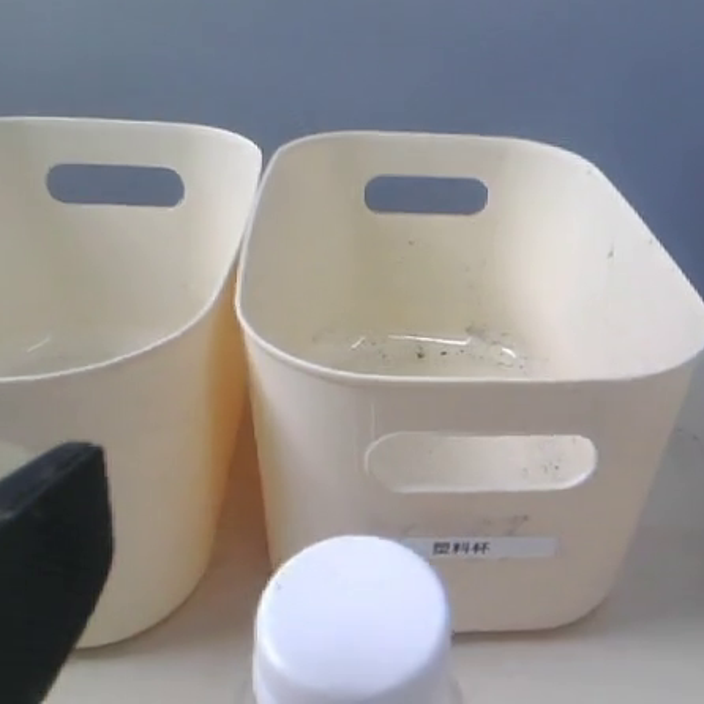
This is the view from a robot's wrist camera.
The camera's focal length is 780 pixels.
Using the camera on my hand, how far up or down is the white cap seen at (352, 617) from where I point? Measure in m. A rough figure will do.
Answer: 0.04 m down
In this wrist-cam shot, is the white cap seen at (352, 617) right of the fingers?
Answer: no
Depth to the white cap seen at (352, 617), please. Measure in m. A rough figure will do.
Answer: 0.15 m
